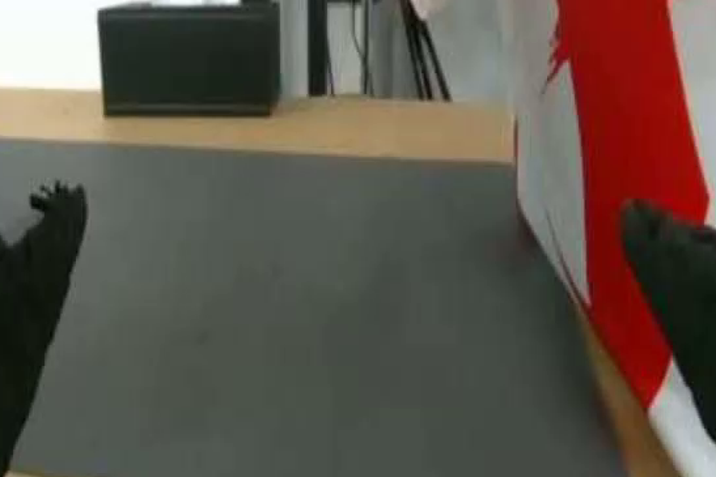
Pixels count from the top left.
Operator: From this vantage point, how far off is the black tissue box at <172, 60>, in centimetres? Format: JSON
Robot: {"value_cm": 73.7}
